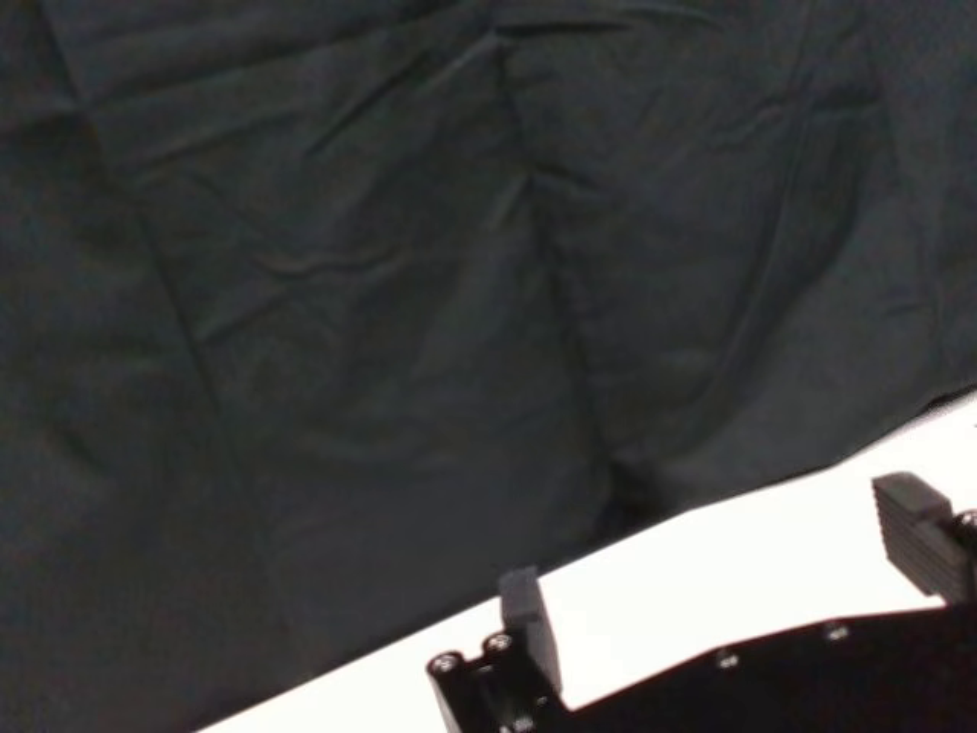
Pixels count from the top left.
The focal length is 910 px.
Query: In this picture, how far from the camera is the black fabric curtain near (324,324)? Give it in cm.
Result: 38.7 centimeters
